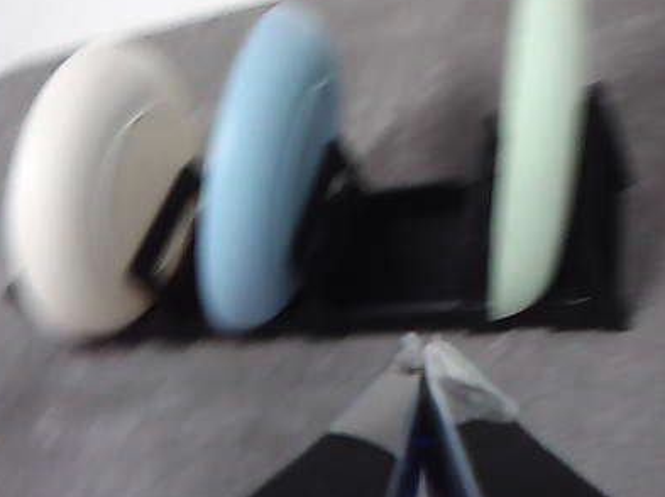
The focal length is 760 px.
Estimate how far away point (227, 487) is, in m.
0.44
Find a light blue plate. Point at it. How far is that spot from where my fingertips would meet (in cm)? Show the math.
Where the fingertips would meet: pixel (424, 363), depth ≈ 13.4 cm
Light blue plate: pixel (273, 125), depth ≈ 37.3 cm
Forward = object depth - fingertip depth = 37.3 - 13.4 = 23.9 cm
Right of the fingertips ≈ -7.4 cm
Down from the fingertips ≈ -7.0 cm
Straight-line distance = √(forward² + right² + down²) = √(23.9² + (-7.4)² + (-7.0)²) = 26.0 cm
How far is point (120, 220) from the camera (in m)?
0.47
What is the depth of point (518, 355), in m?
0.43
